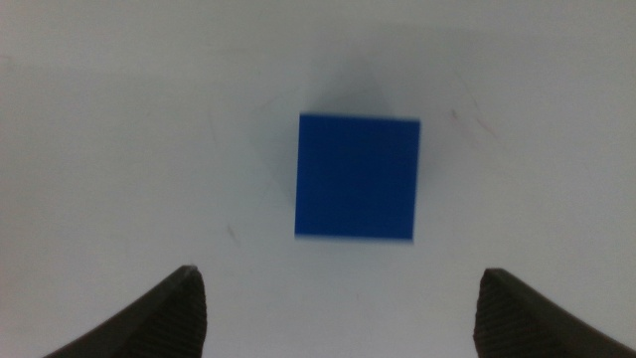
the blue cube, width 0.050 meters
